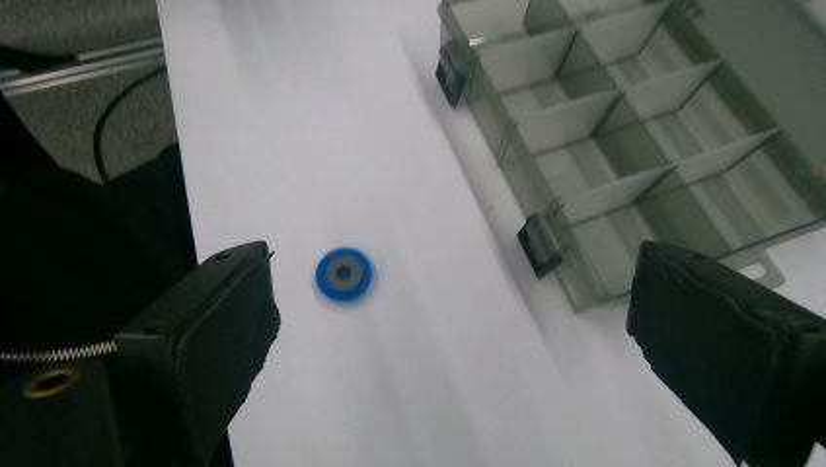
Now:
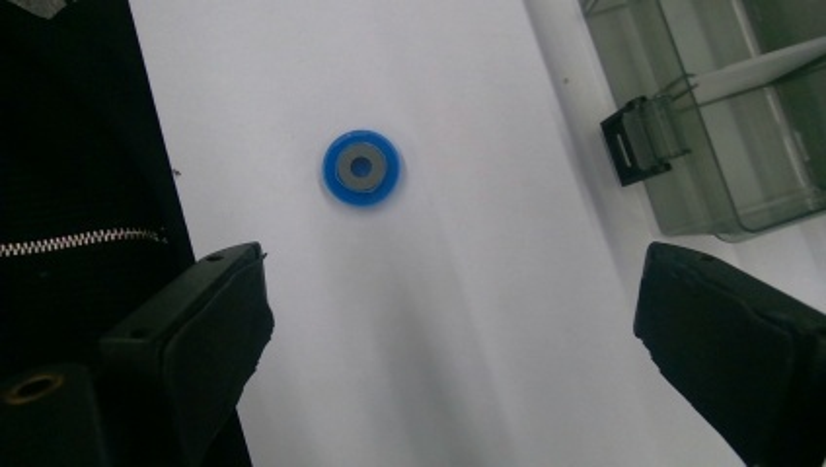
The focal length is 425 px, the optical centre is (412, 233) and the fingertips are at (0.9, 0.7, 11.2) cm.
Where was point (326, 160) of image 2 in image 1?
[318, 269]
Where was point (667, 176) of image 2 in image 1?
[563, 267]
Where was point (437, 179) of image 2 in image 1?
[401, 281]
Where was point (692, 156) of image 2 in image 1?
[571, 250]
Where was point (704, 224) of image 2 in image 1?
[591, 299]
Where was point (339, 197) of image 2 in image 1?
[328, 296]
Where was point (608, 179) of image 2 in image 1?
[529, 275]
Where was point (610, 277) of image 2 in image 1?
[540, 346]
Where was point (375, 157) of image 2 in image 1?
[354, 266]
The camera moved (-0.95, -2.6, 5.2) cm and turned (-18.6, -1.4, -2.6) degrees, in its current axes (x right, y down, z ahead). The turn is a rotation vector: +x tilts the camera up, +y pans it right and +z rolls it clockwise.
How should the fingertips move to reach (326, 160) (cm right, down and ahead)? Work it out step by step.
Match in image 1: (318, 269)
Lens distortion: small
With the camera's turn undone = (318, 269) rotated by (18.6, 1.4, 2.6) degrees = (328, 125)
Shift in y = 125 - 160 = -35 px
Pixels from centre = 125 - 233 = -108 px
Depth = (focal length × move down - pixels from centre × move ahead) / shift = (425 × (-2.6) - (-108) × 5.2) / (-35) = (-1105 - (-561.6)) / (-35) = -543.4 / (-35) = 15.5 cm
Right of the camera = (x - centre x) × depth / focal length = (326 - 412) × 15.5 / 425 = -3.1 cm
Down from the camera = (y - centre y) × depth / focal length = (160 - 233) × 15.5 / 425 = -2.7 cm
From the fingertips = (right, down, depth) - fingertips = (-3.1, -2.7, 15.5) - (0.9, 0.7, 11.2) = (-4.0, -3.4, 4.3) cm
Would the fingertips close on that exact spot? no
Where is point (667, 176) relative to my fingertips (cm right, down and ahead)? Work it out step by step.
Match in image 1: (563, 267)
Lens distortion: small
With the camera's turn undone = (563, 267) rotated by (18.6, 1.4, 2.6) degrees = (580, 134)
Shift in x = 580 - 667 = -87 px
Pixels from centre = 580 - 412 = 168 px
Depth = (focal length × move right - pixels from centre × move ahead) / shift = (425 × (-0.95) - 168 × 5.2) / (-87) = (-403.75 - 873.6) / (-87) = -1277.35 / (-87) = 14.7 cm
Right of the camera = (x - centre x) × depth / focal length = (667 - 412) × 14.7 / 425 = 8.8 cm
Down from the camera = (y - centre y) × depth / focal length = (176 - 233) × 14.7 / 425 = -2.0 cm
From the fingertips = (right, down, depth) - fingertips = (8.8, -2.0, 14.7) - (0.9, 0.7, 11.2) = (7.9, -2.7, 3.5) cm
Would the fingertips close on that exact spot? no
